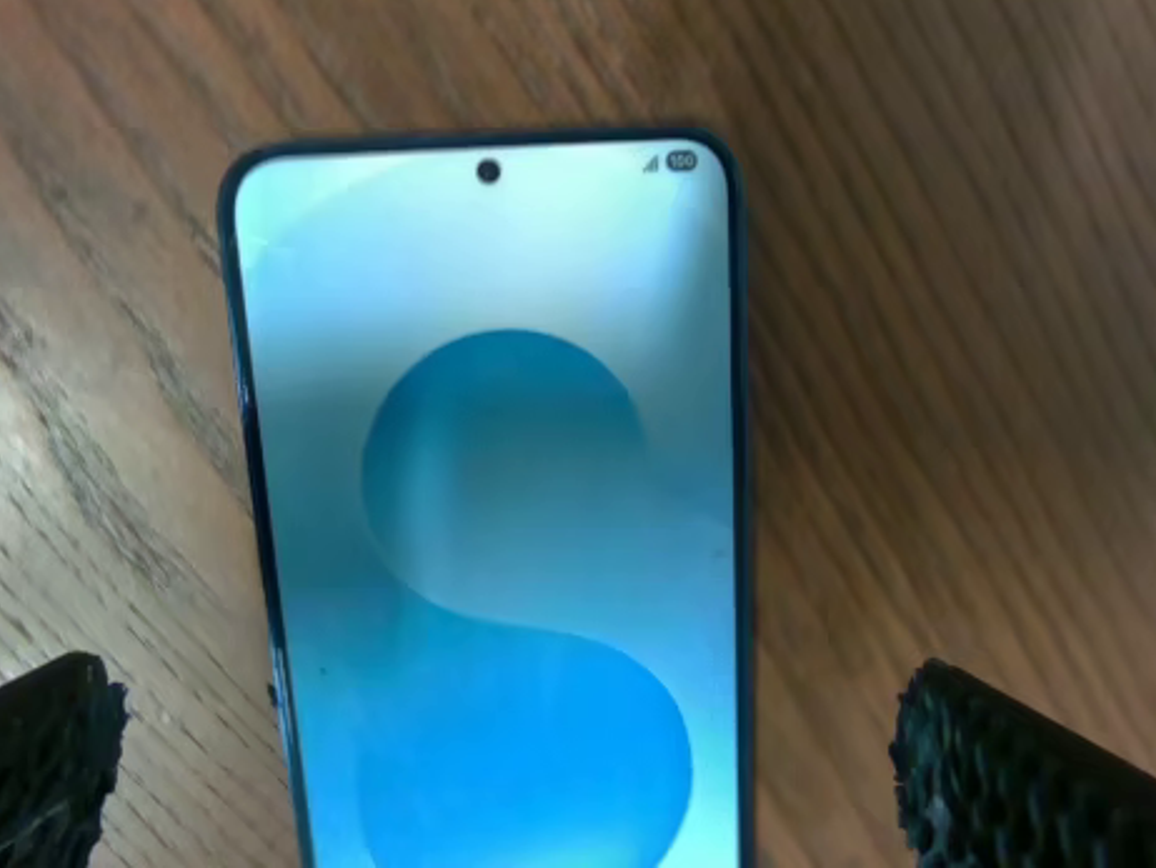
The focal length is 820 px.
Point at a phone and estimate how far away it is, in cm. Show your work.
Position in the image: (484, 281)
Edges: (257, 507), (748, 497)
Size in pixels = sqrt((748 - 257)**2 + (507 - 497)**2) = 491 px
True size ~ 7.7 cm
Depth = focal length * true size / size in pixels = 820 * 7.7 / 491 = 12.9 cm
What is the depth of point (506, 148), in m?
0.117
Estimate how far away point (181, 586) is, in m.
0.126
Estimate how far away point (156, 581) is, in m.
0.125
